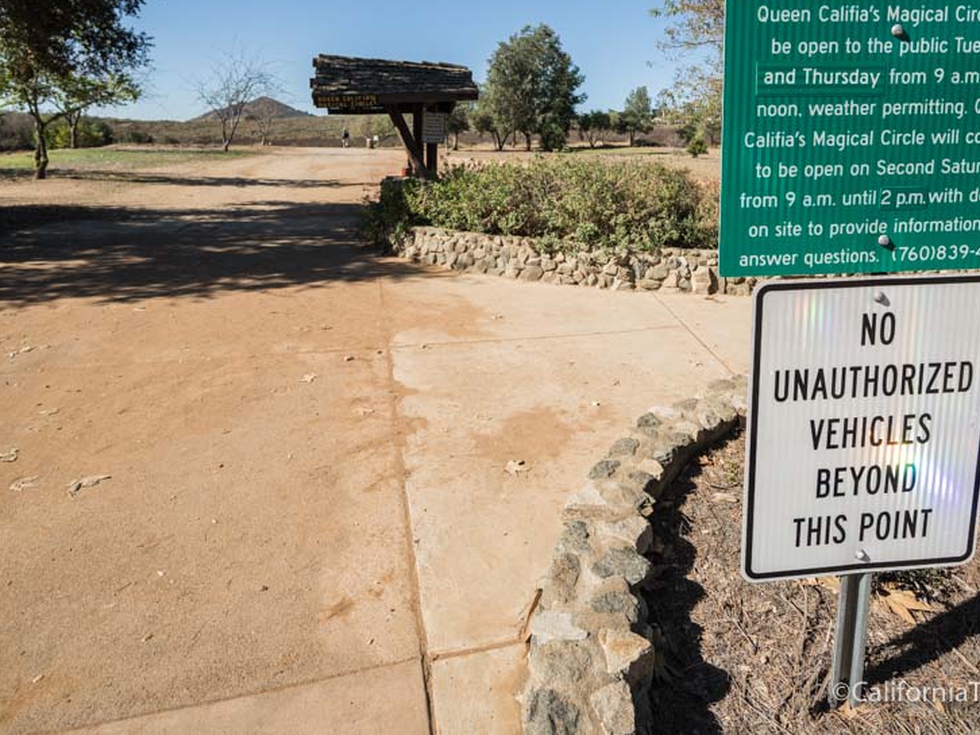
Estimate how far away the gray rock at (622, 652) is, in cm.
227.1
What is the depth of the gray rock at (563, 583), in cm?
272.3
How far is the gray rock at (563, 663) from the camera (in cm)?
226.8
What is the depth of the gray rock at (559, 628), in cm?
244.1
